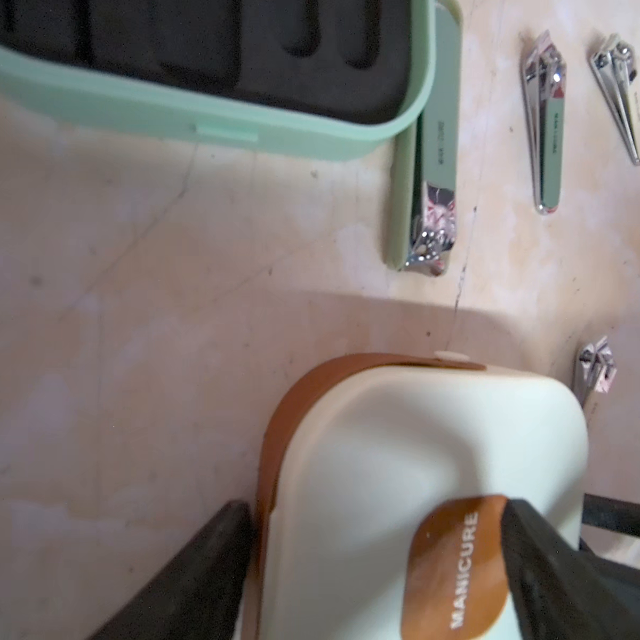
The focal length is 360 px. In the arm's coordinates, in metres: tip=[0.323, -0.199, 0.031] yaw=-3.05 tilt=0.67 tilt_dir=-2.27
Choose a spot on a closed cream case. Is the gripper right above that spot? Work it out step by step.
Closed cream case: at (412, 444)
Spot straight below the gripper: (372, 519)
Error right in the image: about 0.006 m
Error up in the image: about 0.021 m
Image right, in the arm's axes = (cos(yaw), sin(yaw)) = (cos(-3.05), sin(-3.05)) = (-0.996, -0.091)
Image up, in the arm's axes = (-sin(yaw), cos(yaw)) = (0.091, -0.996)
Move = error right * image right + error up * image up = 0.006 * (-0.996, -0.091) + 0.021 * (0.091, -0.996) = (-0.004, -0.021) m
Goal = tip + move = (0.323, -0.199) + (-0.004, -0.021) = (0.319, -0.220) m
Distance to move = sqrt((-0.004)^2 + (-0.021)^2) = 0.021 m
Lined up (within 0.02 m)? 0.021 >= 0.02, so no
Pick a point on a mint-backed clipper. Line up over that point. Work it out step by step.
Mint-backed clipper: at (433, 183)
Spot straight below the gripper: (372, 519)
Error right in the image: about 0.023 m
Error up in the image: about 0.087 m
Image right, in the arm's axes = (cos(yaw), sin(yaw)) = (cos(-3.05), sin(-3.05)) = (-0.996, -0.091)
Image up, in the arm's axes = (-sin(yaw), cos(yaw)) = (0.091, -0.996)
Move = error right * image right + error up * image up = 0.023 * (-0.996, -0.091) + 0.087 * (0.091, -0.996) = (-0.015, -0.089) m
Goal = tip + move = (0.323, -0.199) + (-0.015, -0.089) = (0.308, -0.288) m
Distance to move = sqrt((-0.015)^2 + (-0.089)^2) = 0.090 m
Lined up already (within 0.02 m)? 0.090 >= 0.02, so no
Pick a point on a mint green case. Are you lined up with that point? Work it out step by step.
Mint green case: at (135, 106)
Spot straight below the gripper: (372, 519)
Error right in the image: about -0.052 m
Error up in the image: about 0.090 m
Image right, in the arm's axes = (cos(yaw), sin(yaw)) = (cos(-3.05), sin(-3.05)) = (-0.996, -0.091)
Image up, in the arm's axes = (-sin(yaw), cos(yaw)) = (0.091, -0.996)
Move = error right * image right + error up * image up = -0.052 * (-0.996, -0.091) + 0.090 * (0.091, -0.996) = (0.060, -0.085) m
Goal = tip + move = (0.323, -0.199) + (0.060, -0.085) = (0.383, -0.284) m
Distance to move = sqrt(0.060^2 + (-0.085)^2) = 0.104 m
Lined up (within 0.02 m)? 0.104 >= 0.02, so no
